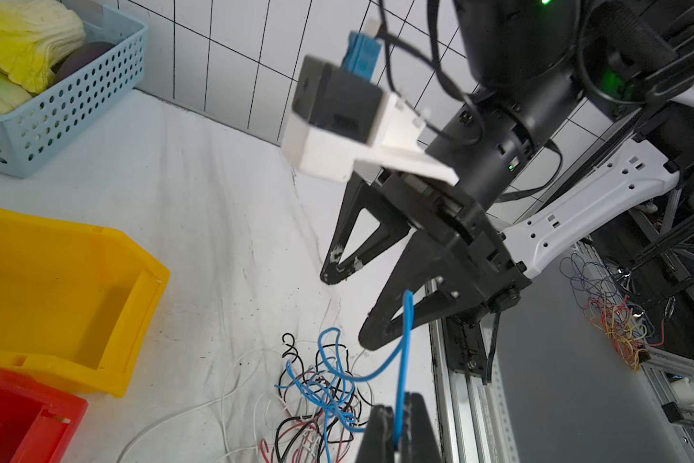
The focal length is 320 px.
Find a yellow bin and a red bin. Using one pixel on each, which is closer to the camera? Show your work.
Yellow bin: pixel (29, 294), depth: about 29.8 cm
Red bin: pixel (16, 422), depth: about 24.4 cm
Depths: 24.4 < 29.8
Closer: red bin
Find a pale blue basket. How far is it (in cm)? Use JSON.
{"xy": [10, 142], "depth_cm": 32.1}
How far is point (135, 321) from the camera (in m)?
0.291
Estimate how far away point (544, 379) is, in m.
0.536
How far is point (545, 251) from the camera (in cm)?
41.6
